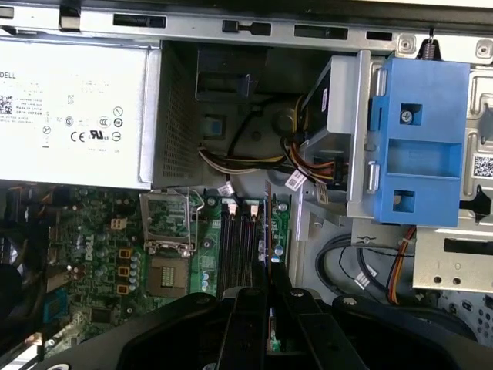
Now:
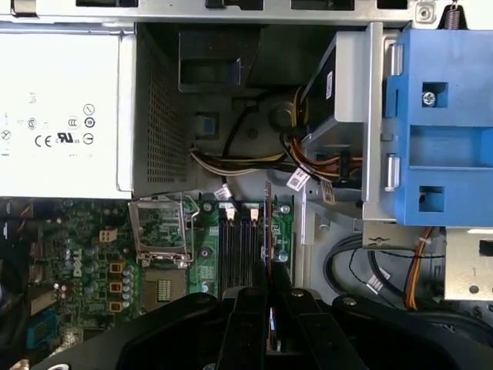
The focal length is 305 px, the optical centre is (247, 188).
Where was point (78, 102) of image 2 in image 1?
[109, 104]
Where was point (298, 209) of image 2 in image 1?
[294, 207]
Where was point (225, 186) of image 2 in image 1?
[228, 183]
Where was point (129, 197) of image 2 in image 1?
[149, 188]
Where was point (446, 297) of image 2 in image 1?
[414, 286]
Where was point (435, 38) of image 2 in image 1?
[414, 66]
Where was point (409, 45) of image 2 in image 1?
[391, 71]
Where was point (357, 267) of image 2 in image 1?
[346, 264]
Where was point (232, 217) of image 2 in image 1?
[233, 212]
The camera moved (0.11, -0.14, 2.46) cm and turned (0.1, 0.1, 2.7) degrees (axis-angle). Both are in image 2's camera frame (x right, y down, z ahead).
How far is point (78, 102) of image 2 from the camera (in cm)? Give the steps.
Same point in image 1: (109, 104)
Lens distortion: small
Without the rotation = (109, 104) rotated by (-0.1, -0.1, -2.7) degrees = (105, 111)
Parallax in x = 105 - 78 = 27 px
Pixels from centre = 105 - 247 = -142 px
Depth = (focal length * move right - pixels from centre * move ahead) / parallax = (305 * 0.11 - (-142) * 2.46) / 27 = (33.55 - (-349.32)) / 27 = 382.87 / 27 = 14.2 cm
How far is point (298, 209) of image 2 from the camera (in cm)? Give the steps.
Same point in image 1: (294, 207)
Lens distortion: small
Without the rotation = (294, 207) rotated by (-0.1, -0.1, -2.7) degrees = (294, 205)
Parallax in x = 294 - 298 = -4 px, too small to triangulate
Estimated depth ~ 29.1 cm
